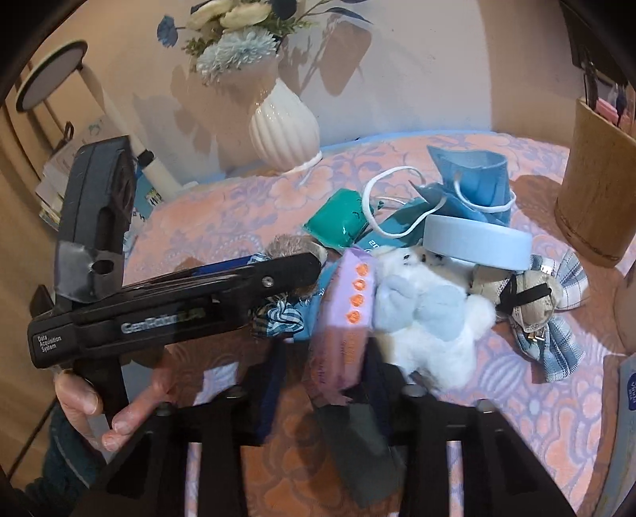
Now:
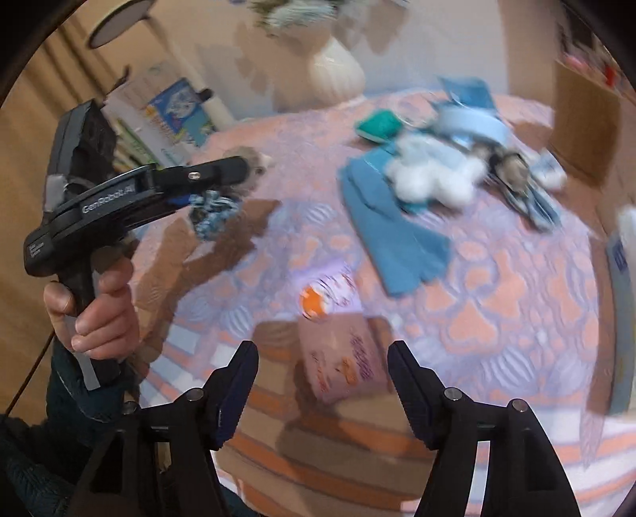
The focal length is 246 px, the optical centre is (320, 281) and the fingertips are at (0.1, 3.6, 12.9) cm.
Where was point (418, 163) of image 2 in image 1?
[398, 332]
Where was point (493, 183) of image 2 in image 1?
[501, 321]
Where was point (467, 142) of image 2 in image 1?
[470, 267]
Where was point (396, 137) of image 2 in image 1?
[363, 242]
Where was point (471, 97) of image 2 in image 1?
[478, 180]
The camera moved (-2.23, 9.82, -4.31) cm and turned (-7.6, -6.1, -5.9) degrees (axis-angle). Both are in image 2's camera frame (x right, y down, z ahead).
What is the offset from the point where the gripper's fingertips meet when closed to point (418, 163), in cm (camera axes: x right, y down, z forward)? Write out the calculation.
Same point in image 1: (398, 332)
Lens distortion: too large to triangulate
Estimated depth ~ 15.4 cm
Right of the camera ~ 7.1 cm
Down from the camera ~ -8.5 cm
Offset = (right, down, depth) - fingertips = (7.1, -8.5, 15.4) - (0.1, 3.6, 12.9) = (7.0, -12.1, 2.5) cm
Between the fingers? no
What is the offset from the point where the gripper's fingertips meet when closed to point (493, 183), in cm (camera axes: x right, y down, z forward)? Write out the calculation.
Same point in image 1: (501, 321)
Lens distortion: too large to triangulate
Estimated depth ~ 15.3 cm
Right of the camera ~ 14.2 cm
Down from the camera ~ -8.0 cm
Offset = (right, down, depth) - fingertips = (14.2, -8.0, 15.3) - (0.1, 3.6, 12.9) = (14.1, -11.6, 2.4) cm
Between the fingers? no
